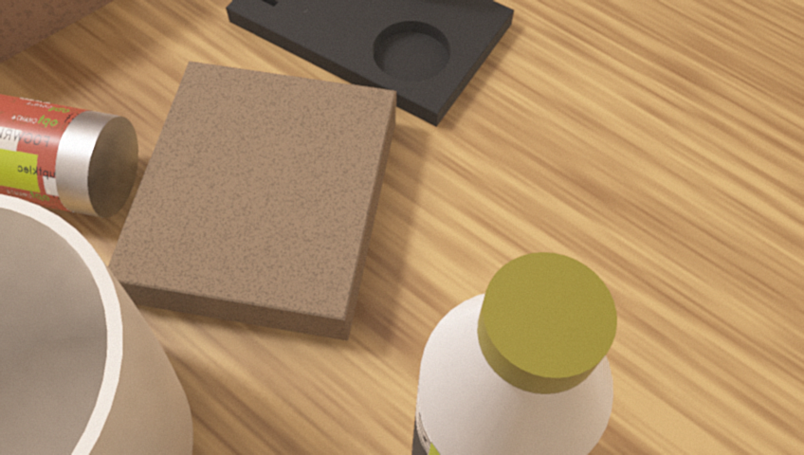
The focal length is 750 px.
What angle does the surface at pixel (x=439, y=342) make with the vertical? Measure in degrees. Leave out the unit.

23

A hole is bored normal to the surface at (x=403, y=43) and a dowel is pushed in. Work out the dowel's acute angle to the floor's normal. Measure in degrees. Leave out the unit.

0

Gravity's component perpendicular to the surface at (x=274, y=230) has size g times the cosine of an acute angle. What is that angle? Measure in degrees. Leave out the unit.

0

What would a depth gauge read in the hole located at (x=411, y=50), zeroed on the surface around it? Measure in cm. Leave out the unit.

0.9

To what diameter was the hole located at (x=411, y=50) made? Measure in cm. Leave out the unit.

4.2

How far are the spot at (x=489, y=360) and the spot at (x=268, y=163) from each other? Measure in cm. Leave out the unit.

20.7

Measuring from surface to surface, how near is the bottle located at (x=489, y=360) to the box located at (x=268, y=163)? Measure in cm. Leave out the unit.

4.9

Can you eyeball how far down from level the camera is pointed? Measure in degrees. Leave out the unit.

62

